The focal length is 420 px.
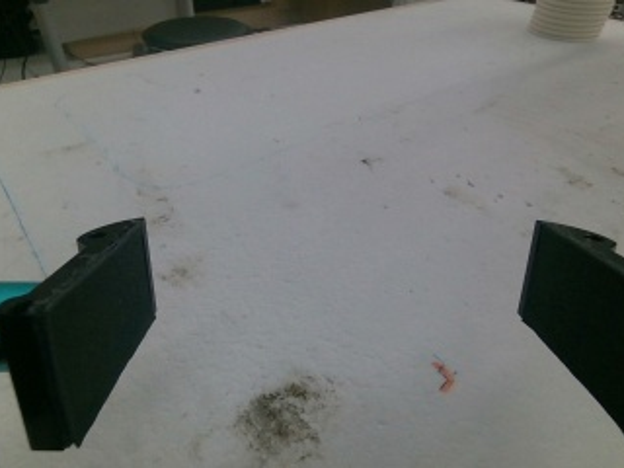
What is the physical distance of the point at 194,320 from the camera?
15.6 cm

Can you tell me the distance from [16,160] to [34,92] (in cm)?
10.7

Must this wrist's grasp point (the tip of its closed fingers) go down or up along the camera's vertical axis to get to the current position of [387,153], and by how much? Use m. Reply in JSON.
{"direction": "up", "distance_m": 0.056}

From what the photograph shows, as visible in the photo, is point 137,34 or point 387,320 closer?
point 387,320

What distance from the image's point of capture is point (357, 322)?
6.23 inches

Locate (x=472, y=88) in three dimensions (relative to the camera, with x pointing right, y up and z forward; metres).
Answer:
(0.129, 0.116, 0.342)

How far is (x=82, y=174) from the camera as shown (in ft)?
0.749

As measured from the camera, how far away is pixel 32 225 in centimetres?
19.4

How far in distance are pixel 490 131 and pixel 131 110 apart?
24.5cm

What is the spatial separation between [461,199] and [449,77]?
185mm

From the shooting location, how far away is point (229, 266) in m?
0.178

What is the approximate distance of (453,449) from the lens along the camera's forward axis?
0.124 metres

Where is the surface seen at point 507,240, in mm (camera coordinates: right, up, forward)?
(90, -3, 197)

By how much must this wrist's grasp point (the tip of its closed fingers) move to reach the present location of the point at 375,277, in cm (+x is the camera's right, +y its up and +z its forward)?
(2.0, -1.1, 6.2)

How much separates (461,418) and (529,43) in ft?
1.461

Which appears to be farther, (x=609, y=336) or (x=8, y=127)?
(x=8, y=127)

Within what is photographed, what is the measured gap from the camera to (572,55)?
42.0cm

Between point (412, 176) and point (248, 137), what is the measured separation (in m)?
0.104

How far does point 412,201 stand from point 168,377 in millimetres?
142

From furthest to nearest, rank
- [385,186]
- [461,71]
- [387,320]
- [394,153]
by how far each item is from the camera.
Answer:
[461,71] > [394,153] > [385,186] > [387,320]

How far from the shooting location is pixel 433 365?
0.145m

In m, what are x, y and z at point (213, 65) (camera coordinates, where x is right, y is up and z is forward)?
(-0.086, 0.148, 0.367)

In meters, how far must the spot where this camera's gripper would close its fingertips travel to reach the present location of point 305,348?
0.049

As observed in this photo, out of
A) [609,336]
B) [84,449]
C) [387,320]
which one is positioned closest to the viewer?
[609,336]

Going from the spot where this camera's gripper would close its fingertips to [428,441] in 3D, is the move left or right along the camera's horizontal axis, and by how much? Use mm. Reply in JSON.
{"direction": "right", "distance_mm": 28}

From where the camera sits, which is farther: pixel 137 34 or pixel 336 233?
pixel 137 34

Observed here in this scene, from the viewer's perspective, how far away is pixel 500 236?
0.654 ft
